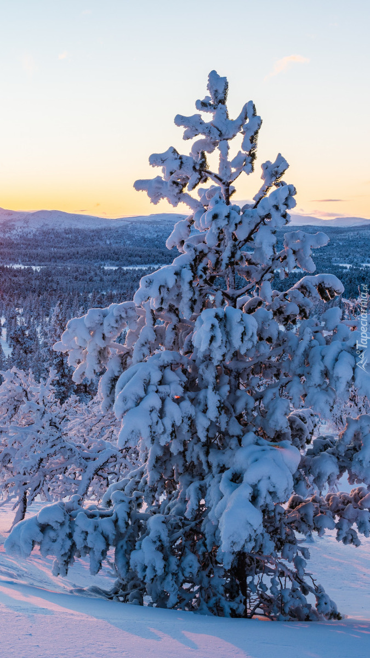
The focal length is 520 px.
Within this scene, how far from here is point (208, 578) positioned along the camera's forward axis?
6621 millimetres

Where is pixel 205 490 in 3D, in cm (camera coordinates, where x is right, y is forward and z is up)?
(27, 666, -208)

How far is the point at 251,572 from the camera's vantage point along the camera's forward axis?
296 inches

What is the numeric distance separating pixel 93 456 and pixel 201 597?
3.04 m

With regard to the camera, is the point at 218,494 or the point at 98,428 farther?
the point at 98,428

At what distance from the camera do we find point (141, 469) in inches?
306

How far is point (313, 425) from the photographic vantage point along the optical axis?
801 cm

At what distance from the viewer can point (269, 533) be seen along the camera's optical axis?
6.96m

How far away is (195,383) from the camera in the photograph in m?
6.98

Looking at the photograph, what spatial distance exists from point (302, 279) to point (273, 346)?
1046 mm

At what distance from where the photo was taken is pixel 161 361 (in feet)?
20.6

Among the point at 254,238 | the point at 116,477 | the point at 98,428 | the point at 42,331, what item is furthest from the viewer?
the point at 42,331

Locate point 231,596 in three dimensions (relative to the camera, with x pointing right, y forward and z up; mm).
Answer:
(621, 6891, -3564)

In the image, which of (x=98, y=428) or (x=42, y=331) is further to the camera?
(x=42, y=331)

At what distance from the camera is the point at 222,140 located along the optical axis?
6965 millimetres

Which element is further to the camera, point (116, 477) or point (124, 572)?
point (116, 477)

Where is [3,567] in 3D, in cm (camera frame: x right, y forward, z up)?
(-312, 886, -409)

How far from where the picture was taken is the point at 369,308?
19875 mm

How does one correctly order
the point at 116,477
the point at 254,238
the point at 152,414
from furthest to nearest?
1. the point at 116,477
2. the point at 254,238
3. the point at 152,414

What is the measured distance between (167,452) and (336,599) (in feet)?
23.0

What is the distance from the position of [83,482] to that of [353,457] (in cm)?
407

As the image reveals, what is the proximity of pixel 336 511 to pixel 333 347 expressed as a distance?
252 cm

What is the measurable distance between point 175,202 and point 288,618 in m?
5.66
